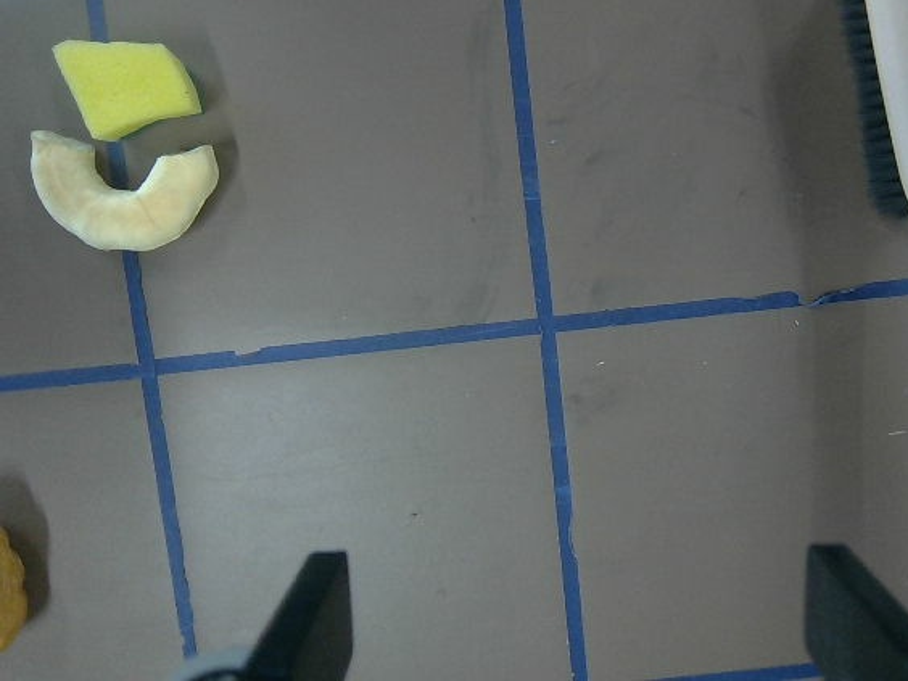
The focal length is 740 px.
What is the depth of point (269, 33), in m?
0.435
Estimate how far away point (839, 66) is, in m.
0.435
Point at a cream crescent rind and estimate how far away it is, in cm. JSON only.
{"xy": [123, 197], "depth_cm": 42.4}
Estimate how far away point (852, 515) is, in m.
0.464
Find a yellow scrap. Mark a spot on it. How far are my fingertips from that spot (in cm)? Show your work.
Where the fingertips would meet: pixel (575, 569), depth ≈ 16.0 cm
Yellow scrap: pixel (127, 87), depth ≈ 41.5 cm
Ahead = object depth − fingertip depth = 41.5 − 16.0 = 25.5 cm
Right of the fingertips ≈ -23.3 cm
Down from the fingertips ≈ -17.3 cm
Straight-line distance = √(ahead² + right² + down²) = √(25.5² + (-23.3)² + (-17.3)²) = 38.6 cm
